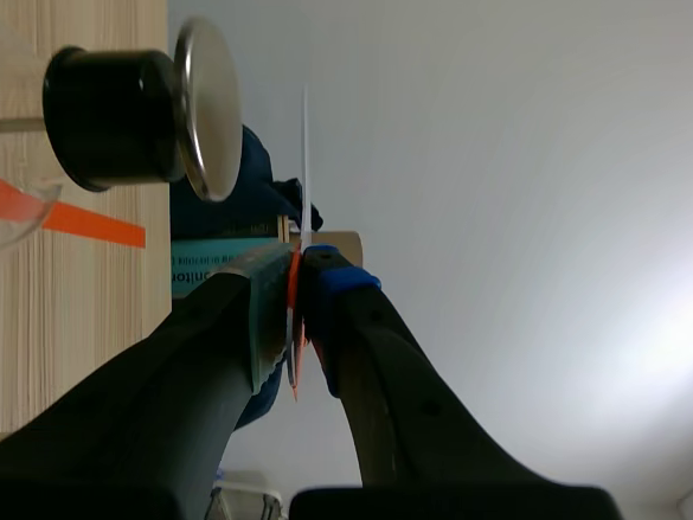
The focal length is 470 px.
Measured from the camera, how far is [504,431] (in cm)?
173.4

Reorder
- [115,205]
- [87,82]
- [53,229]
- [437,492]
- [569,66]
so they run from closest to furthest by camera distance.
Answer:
[437,492] < [87,82] < [53,229] < [115,205] < [569,66]

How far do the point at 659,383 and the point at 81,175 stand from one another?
184.2cm

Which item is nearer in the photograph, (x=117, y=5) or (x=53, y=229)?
(x=53, y=229)

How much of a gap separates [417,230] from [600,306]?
1.965ft

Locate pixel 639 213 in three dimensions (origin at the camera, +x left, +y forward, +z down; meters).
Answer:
(-0.717, 1.126, -0.113)

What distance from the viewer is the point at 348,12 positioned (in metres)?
0.87

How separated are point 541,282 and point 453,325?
275 millimetres

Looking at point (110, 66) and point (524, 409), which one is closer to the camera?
point (110, 66)

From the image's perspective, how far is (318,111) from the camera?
3.197 feet

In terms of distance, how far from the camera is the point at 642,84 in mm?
950

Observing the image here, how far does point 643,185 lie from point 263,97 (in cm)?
89.7

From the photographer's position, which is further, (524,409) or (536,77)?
(524,409)

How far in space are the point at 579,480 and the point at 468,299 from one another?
1.26 m

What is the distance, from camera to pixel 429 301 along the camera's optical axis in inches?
51.26

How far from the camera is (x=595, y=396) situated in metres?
1.58

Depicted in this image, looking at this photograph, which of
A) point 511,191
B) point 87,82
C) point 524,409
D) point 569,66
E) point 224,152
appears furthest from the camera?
point 524,409

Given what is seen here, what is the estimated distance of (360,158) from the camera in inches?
40.78

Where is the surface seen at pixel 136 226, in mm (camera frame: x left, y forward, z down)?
(187, 409, -30)

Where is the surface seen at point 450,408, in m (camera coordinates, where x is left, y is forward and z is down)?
(-0.015, 0.067, 0.021)

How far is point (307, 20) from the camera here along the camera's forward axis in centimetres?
87.4

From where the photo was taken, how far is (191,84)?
0.351 ft

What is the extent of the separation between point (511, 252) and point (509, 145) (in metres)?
0.30
